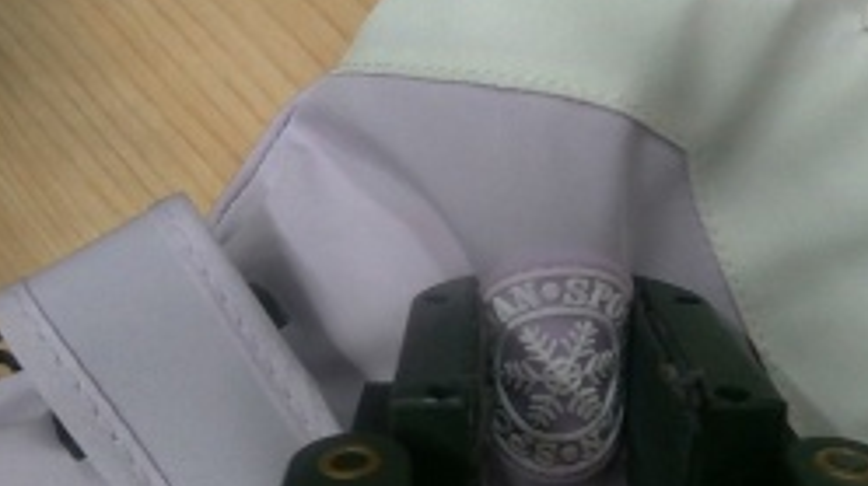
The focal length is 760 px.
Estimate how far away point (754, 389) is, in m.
0.076
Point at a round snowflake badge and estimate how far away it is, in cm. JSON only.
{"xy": [558, 309], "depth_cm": 9.5}
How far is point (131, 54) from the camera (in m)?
0.191
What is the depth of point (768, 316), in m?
0.119
